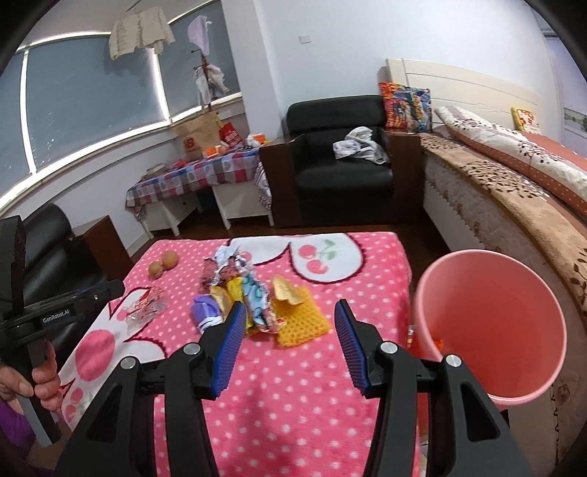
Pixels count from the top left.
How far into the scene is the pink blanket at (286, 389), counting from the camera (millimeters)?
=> about 191 millimeters
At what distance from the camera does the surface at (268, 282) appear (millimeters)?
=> about 326 millimeters
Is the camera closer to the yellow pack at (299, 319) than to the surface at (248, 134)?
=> yes
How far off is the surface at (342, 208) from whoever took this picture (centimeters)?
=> about 126.7 centimeters
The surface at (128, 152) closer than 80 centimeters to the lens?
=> no
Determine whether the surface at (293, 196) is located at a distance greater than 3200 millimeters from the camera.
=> no
